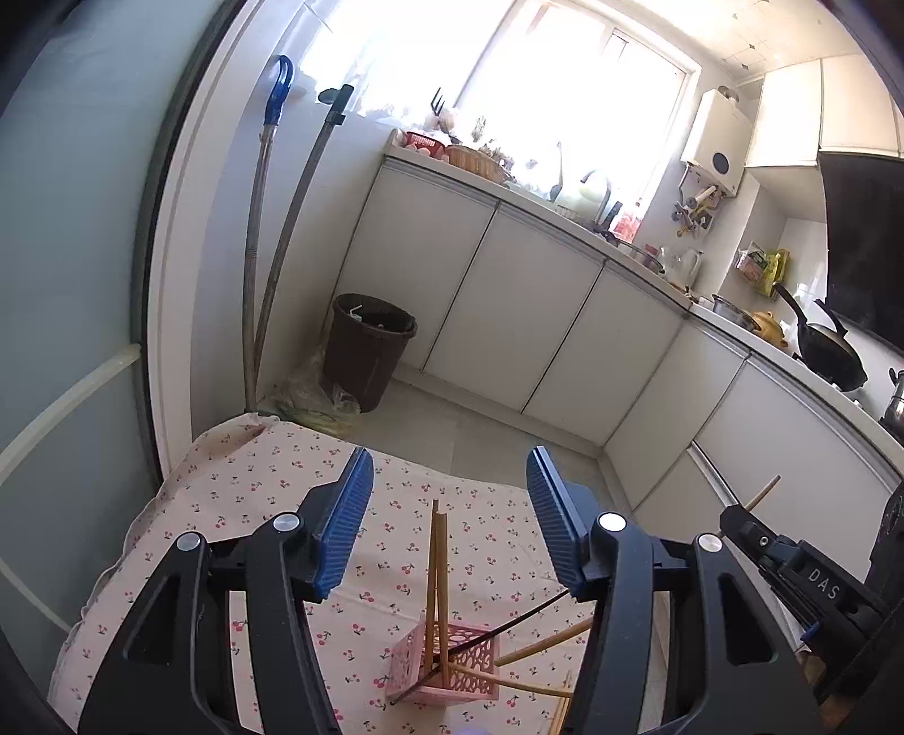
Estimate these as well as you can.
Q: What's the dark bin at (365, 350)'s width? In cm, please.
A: approximately 21.2 centimetres
